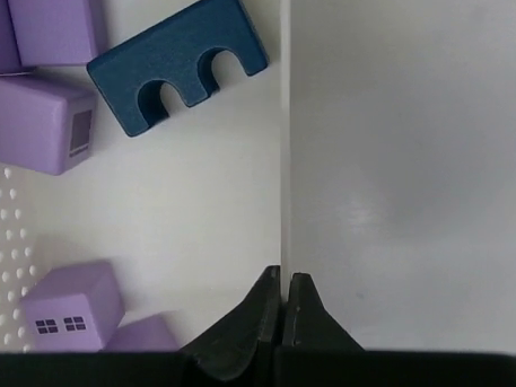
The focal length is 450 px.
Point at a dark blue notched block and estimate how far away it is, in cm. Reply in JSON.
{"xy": [174, 52], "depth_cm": 16.7}
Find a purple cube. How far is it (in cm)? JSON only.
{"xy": [36, 117], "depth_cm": 16.8}
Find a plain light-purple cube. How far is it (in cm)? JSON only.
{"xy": [149, 334], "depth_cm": 22.9}
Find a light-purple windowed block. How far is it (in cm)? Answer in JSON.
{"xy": [73, 311], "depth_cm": 20.5}
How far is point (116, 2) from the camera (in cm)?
17.4
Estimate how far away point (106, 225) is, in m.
0.210
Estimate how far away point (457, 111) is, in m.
0.225
